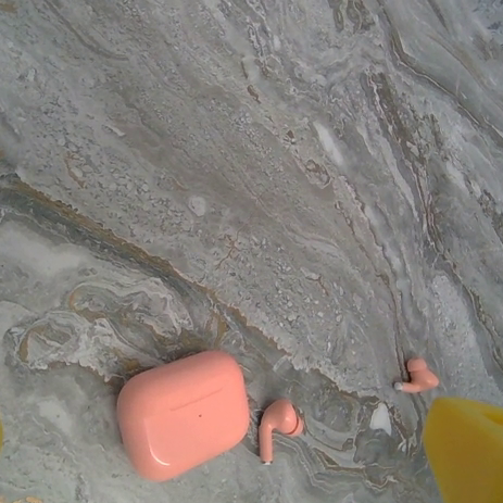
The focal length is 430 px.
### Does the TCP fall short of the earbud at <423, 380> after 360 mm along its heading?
no

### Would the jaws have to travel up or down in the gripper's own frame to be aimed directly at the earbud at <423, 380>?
down

